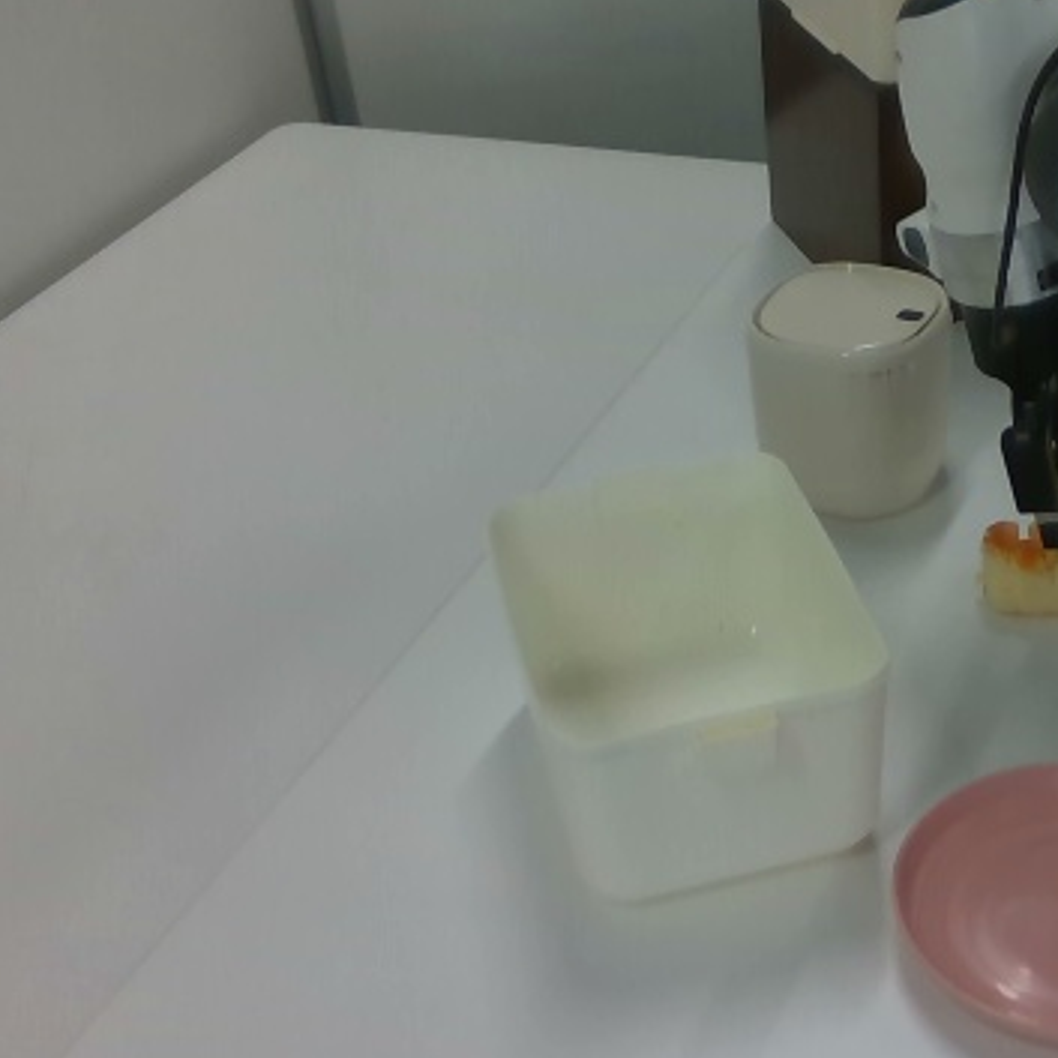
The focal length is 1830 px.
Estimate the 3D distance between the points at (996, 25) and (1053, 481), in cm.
26.8
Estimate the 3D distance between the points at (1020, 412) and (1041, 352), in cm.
4.1
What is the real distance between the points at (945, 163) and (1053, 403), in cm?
17.0
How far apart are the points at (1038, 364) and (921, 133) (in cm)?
15.5
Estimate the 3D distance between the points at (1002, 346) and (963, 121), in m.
0.14
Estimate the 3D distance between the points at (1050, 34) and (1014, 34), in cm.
2.1
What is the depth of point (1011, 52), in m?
0.95
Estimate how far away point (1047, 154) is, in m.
0.90
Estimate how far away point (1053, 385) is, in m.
1.09
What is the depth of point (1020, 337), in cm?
105.3
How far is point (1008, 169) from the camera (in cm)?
98.8
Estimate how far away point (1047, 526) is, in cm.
112.0
